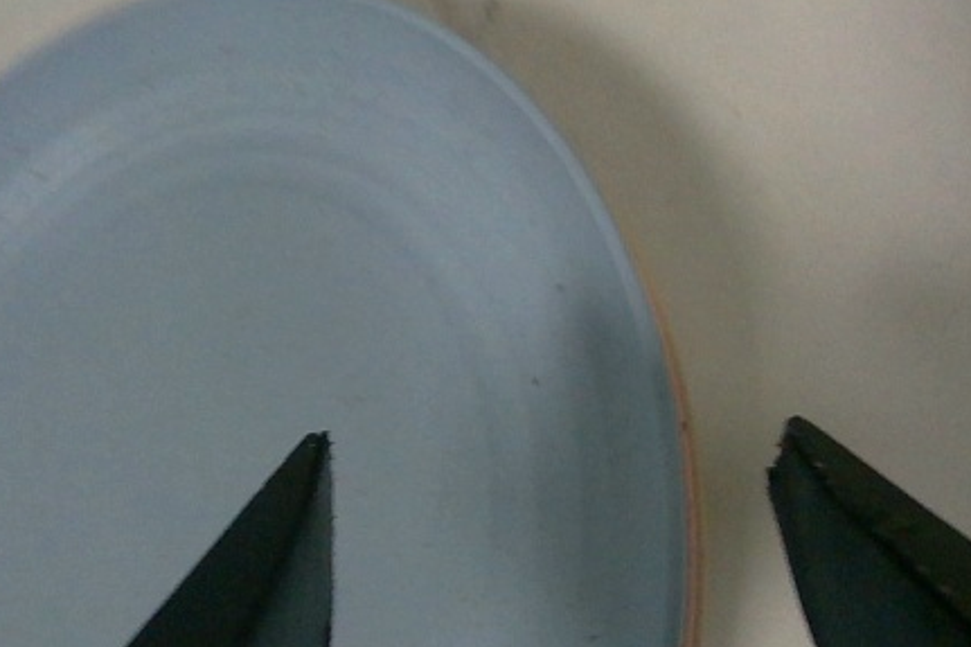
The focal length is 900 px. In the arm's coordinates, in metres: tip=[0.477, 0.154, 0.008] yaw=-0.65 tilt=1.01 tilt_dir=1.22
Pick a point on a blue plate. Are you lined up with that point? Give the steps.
Blue plate: at (262, 215)
Going straight down, the gripper lands at: (618, 501)
Error right in the image ~ -0.084 m
Error up in the image ~ 0.073 m
Image right, in the arm's axes = (cos(yaw), sin(yaw)) = (cos(-0.65), sin(-0.65)) = (0.796, -0.605)
Image up, in the arm's axes = (-sin(yaw), cos(yaw)) = (0.605, 0.796)
Move = error right * image right + error up * image up = -0.084 * (0.796, -0.605) + 0.073 * (0.605, 0.796) = (-0.023, 0.109) m
Target = tip + move = (0.477, 0.154) + (-0.023, 0.109) = (0.454, 0.263) m
Length of the move = sqrt((-0.023)**2 + 0.109**2) = 0.111 m
Lined up (within 0.02 m)? 0.111 >= 0.02, so no
